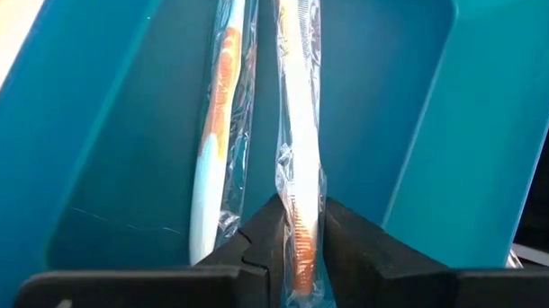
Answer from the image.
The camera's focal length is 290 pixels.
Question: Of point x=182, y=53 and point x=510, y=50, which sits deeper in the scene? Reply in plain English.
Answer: Point x=510, y=50.

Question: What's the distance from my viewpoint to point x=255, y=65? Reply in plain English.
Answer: About 14.2 cm.

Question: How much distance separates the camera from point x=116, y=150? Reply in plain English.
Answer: Around 12.2 cm.

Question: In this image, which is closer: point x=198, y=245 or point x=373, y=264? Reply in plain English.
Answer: Point x=373, y=264, I think.

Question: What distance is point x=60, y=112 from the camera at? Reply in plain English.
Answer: Roughly 8.8 cm from the viewpoint.

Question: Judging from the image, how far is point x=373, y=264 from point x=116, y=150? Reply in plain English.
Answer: It comes to 10.9 cm.

